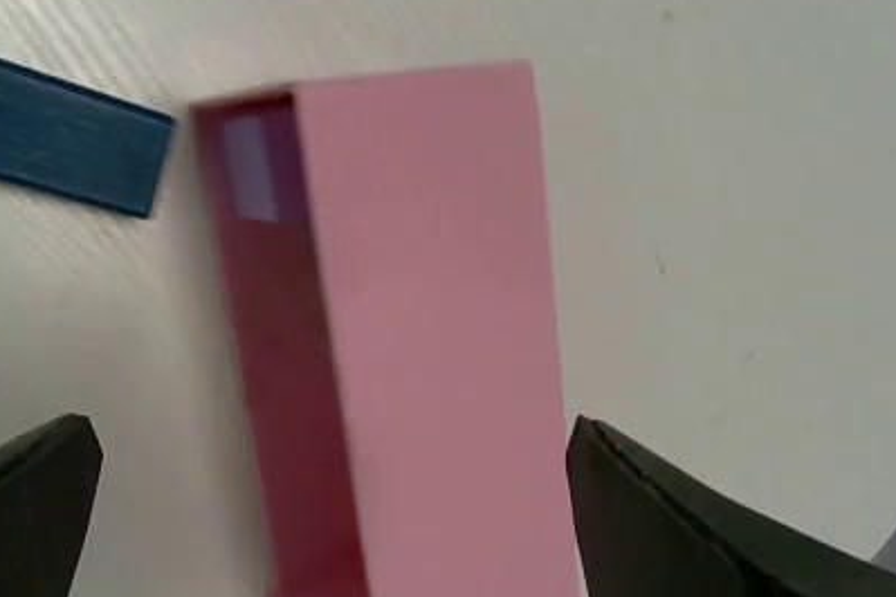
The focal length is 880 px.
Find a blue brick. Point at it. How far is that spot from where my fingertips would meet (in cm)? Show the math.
Where the fingertips would meet: pixel (331, 439), depth ≈ 14.9 cm
Blue brick: pixel (50, 131), depth ≈ 23.1 cm
Ahead = object depth − fingertip depth = 23.1 − 14.9 = 8.2 cm
Right of the fingertips ≈ -7.8 cm
Down from the fingertips ≈ -7.2 cm
Total distance = √(ahead² + right² + down²) = √(8.2² + (-7.8)² + (-7.2)²) = 13.4 cm
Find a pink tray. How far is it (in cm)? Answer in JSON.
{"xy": [403, 351], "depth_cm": 22.0}
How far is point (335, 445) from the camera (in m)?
0.238
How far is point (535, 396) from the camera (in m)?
0.244
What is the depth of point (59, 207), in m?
0.244
